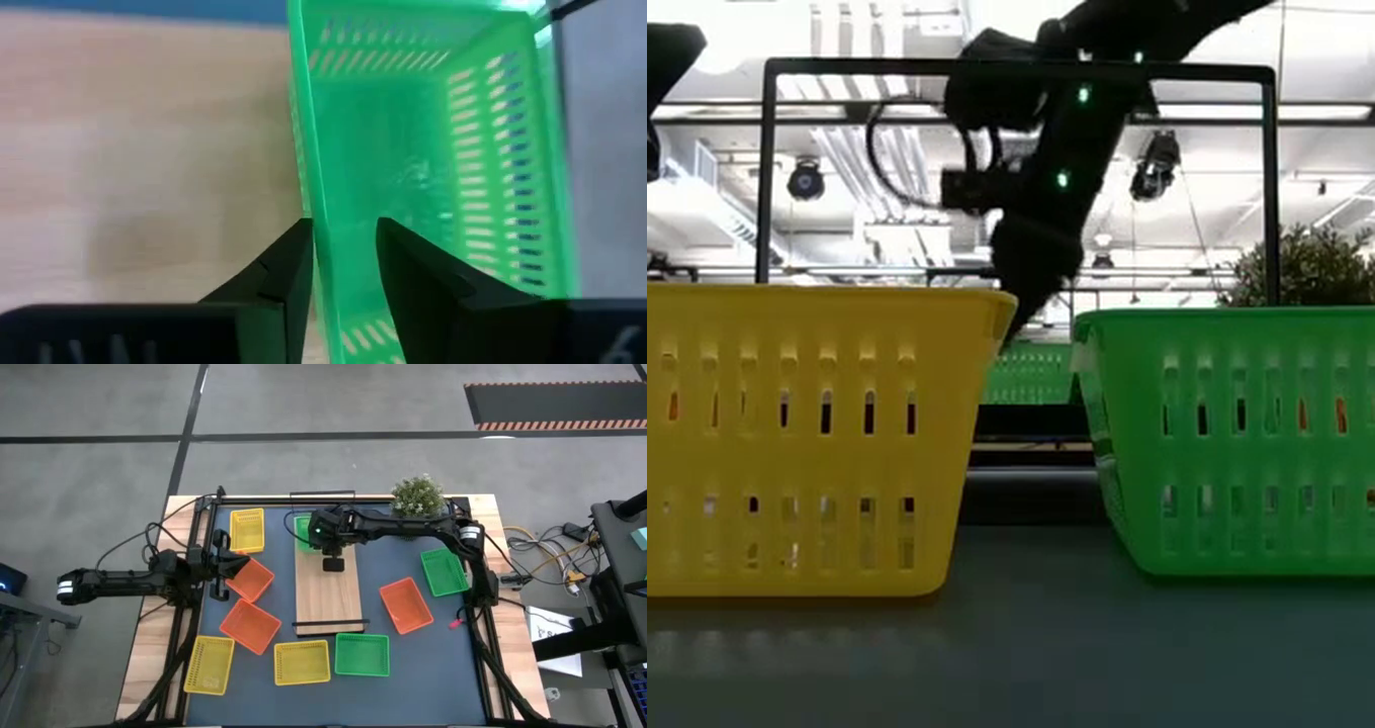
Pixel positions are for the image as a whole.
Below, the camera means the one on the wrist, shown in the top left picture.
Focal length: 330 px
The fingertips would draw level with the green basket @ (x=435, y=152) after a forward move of 3.3 inches.
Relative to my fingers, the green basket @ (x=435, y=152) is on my right.
